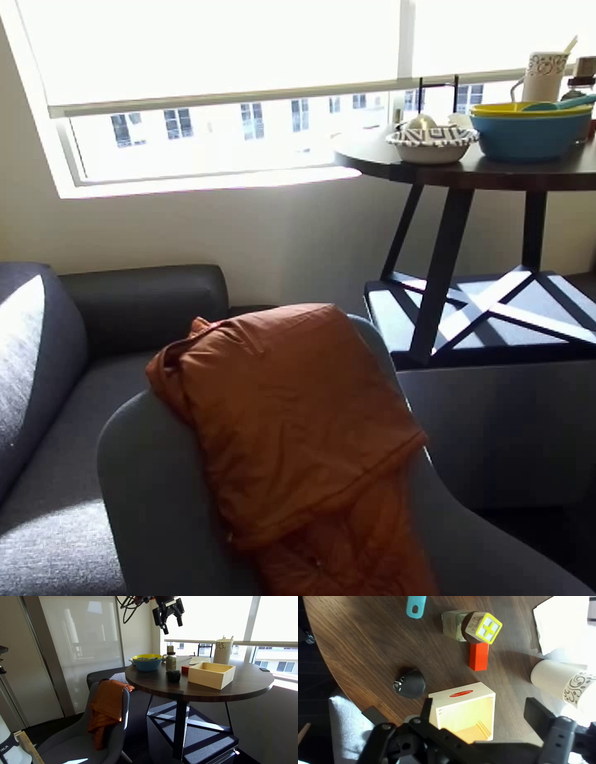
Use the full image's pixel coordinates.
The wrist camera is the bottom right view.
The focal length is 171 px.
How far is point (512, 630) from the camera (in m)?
0.389
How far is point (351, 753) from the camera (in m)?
1.088
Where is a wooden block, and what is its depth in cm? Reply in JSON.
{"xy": [486, 628], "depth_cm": 20.3}
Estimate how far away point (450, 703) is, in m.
0.334
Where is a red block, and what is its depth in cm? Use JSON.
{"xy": [478, 658], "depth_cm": 34.9}
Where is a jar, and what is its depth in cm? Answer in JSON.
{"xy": [451, 625], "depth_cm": 27.9}
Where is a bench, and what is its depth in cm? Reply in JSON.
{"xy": [437, 654], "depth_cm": 35.0}
